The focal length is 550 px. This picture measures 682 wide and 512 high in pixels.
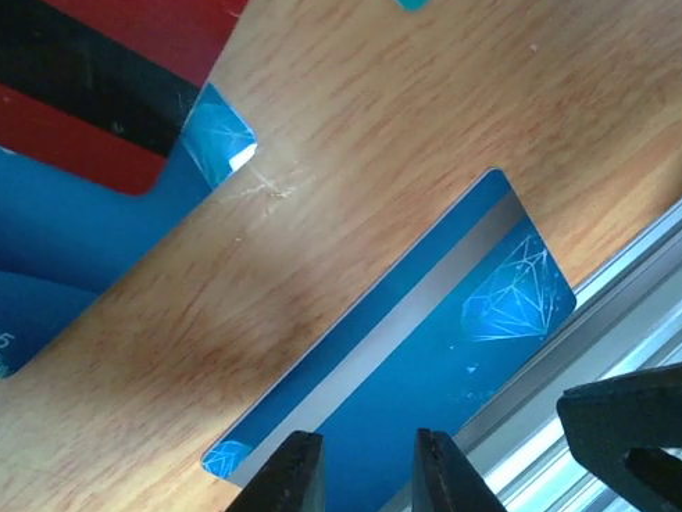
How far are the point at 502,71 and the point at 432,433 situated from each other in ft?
0.22

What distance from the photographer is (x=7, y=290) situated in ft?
0.26

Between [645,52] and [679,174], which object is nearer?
[645,52]

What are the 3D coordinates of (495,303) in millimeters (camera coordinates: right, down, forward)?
(36, 11, 126)

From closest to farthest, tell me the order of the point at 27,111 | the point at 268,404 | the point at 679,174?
the point at 27,111, the point at 268,404, the point at 679,174

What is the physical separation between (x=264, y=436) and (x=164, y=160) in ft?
0.20

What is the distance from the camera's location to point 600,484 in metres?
0.18

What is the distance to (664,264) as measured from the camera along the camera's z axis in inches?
6.60

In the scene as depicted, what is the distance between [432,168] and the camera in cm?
10.3

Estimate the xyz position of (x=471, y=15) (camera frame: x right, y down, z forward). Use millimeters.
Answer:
(23, -41, 93)

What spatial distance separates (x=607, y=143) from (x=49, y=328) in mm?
117

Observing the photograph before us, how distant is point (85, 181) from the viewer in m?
0.08

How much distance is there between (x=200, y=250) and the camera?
90mm

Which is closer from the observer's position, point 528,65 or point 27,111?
point 27,111

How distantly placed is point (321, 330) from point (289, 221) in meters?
0.03

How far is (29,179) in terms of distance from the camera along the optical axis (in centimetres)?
7.3

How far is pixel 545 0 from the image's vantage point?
0.323ft

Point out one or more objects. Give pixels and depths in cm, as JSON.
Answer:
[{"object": "blue numbered card", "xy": [22, 272], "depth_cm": 7.8}, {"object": "aluminium rail", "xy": [647, 314], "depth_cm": 16.3}]
